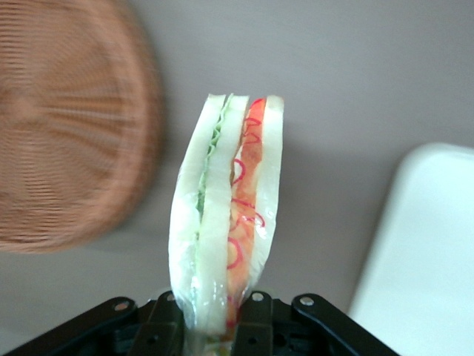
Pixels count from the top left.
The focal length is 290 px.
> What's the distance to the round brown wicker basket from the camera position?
290 mm
